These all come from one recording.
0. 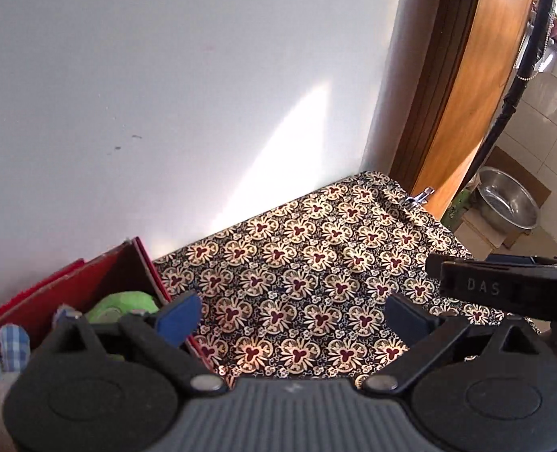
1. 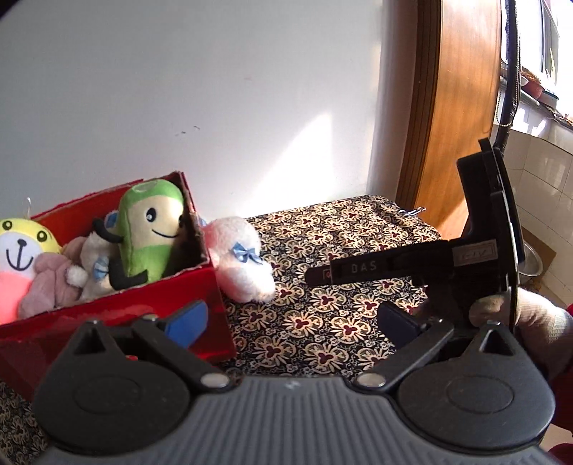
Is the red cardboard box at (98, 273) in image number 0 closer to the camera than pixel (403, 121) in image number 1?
yes
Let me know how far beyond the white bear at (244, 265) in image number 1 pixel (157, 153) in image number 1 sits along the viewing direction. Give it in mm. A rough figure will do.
about 55 millimeters
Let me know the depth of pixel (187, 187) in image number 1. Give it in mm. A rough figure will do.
about 274 millimeters
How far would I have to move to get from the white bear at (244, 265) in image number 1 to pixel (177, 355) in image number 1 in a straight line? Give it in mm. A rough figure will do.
about 243 millimeters
